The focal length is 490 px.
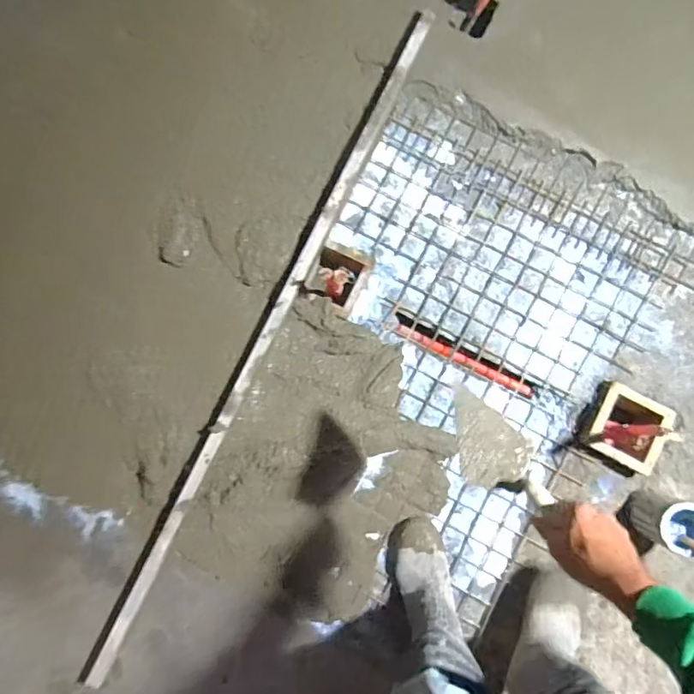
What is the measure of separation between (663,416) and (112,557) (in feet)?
4.067

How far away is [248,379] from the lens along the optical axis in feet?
3.458

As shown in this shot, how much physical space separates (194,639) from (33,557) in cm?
41.0

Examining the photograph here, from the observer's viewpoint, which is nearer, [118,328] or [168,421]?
[168,421]

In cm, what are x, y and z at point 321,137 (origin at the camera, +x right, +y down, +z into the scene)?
(-6.0, -49.3, 115.7)

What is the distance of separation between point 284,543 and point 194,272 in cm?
64.4

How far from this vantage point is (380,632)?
1.083m

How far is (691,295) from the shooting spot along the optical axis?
1.121 m

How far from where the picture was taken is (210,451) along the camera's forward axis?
1044mm

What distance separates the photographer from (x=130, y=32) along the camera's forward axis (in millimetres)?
1228

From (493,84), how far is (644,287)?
22.71 inches

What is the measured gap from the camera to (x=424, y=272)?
3.776 feet

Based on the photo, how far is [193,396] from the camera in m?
1.117

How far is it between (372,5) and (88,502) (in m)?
1.348

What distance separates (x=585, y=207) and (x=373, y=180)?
495 millimetres

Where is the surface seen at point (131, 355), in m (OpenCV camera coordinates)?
(-0.482, 0.020, 1.098)

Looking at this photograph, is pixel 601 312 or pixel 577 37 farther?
pixel 577 37

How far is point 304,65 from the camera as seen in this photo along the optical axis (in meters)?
1.181

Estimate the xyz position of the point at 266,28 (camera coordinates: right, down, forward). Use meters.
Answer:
(-0.196, -0.771, 1.190)

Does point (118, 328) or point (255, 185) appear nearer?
point (255, 185)

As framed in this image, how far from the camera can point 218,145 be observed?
3.900ft
